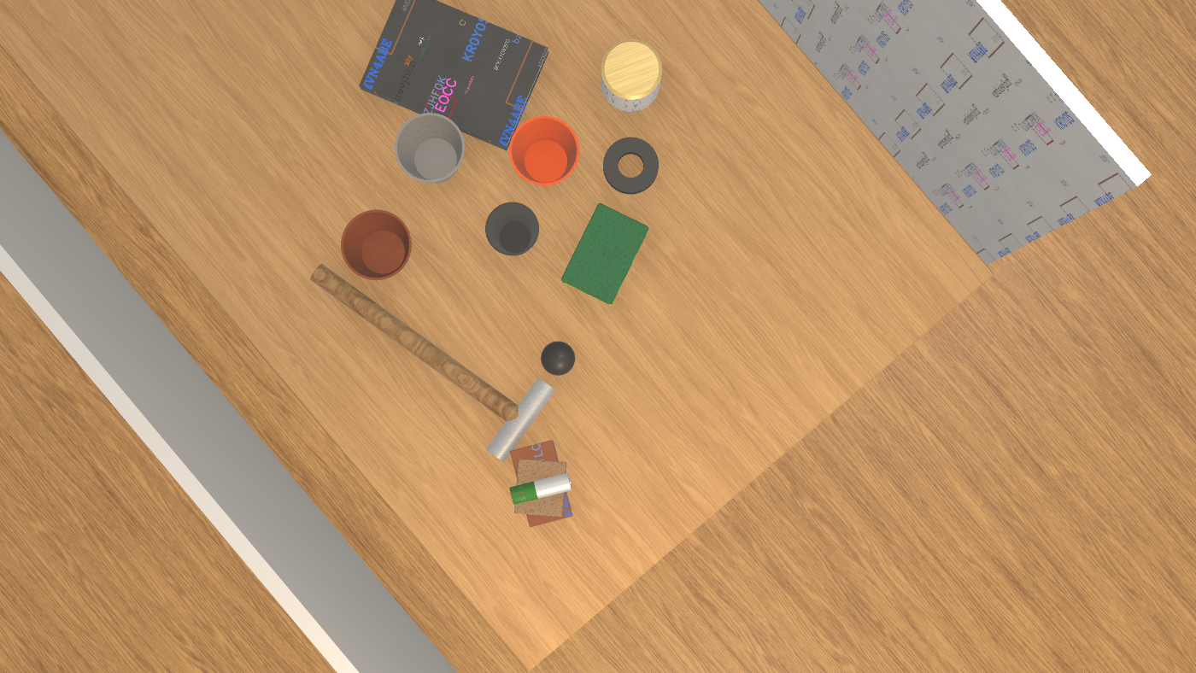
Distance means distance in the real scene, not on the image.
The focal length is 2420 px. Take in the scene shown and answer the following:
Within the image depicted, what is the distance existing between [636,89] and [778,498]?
1064 mm

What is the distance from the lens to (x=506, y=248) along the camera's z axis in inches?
118.80

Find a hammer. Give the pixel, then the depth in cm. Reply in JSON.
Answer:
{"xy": [443, 364], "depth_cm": 298.8}

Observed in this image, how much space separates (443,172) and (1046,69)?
0.786m

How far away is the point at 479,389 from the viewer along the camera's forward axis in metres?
2.986

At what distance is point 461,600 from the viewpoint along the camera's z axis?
12.431 feet

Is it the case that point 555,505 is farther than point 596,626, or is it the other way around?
point 596,626

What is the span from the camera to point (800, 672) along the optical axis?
12.414 ft

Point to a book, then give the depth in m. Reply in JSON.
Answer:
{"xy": [454, 68], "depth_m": 3.002}

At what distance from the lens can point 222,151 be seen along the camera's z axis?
3028 millimetres

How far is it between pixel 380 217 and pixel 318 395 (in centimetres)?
24.2

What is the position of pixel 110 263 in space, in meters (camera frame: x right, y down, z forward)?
(-0.764, -0.114, 3.788)

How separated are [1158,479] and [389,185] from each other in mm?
1443

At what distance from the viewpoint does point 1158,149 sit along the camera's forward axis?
12.567ft

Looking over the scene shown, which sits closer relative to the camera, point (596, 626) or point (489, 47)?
point (489, 47)

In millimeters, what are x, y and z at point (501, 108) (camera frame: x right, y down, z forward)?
(-120, -282, 2999)

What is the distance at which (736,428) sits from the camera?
3010 mm

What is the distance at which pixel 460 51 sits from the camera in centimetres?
300.3
